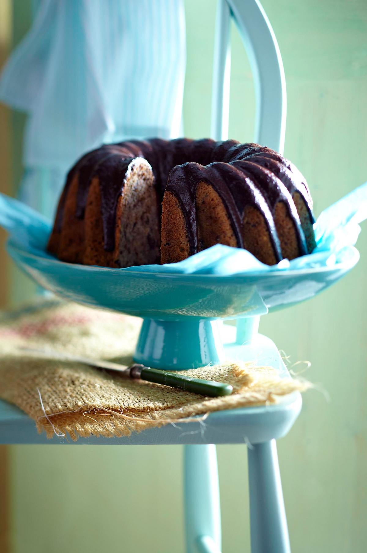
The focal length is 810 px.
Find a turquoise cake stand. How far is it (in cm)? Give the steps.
Pixel: (179, 302)
Opposite edges: (13, 257), (350, 269)
Apparent size = sqrt((350 - 13)^2 + (269 - 257)^2) = 337 px
Physical size: about 31.3 cm
Distance from the camera = focal length * physical size / apparent size = 810 * 31.3 / 337 = 75.2 cm
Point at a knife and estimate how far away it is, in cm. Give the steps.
Pixel: (145, 374)
Opposite edges: (21, 347), (231, 392)
Apparent size = sqrt((231 - 21)^2 + (392 - 347)^2) = 215 px
Physical size: about 20.5 cm
Distance from the camera = focal length * physical size / apparent size = 810 * 20.5 / 215 = 77.2 cm
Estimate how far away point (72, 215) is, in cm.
93.2
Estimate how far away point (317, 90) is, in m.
1.054
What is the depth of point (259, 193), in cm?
75.6
